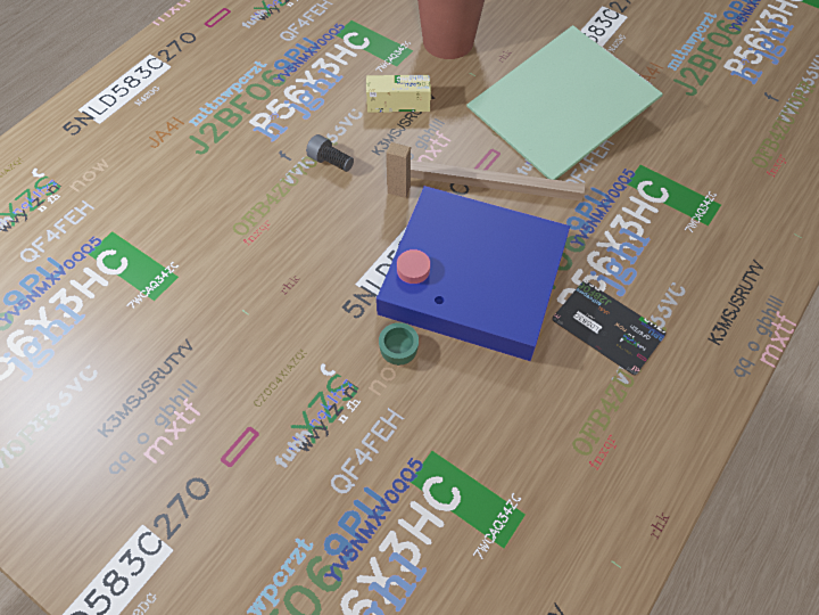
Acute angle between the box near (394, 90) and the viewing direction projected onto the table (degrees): 88
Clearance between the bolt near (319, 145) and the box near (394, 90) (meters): 0.064
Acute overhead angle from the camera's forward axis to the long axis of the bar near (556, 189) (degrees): 81
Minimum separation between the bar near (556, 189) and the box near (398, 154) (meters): 0.010
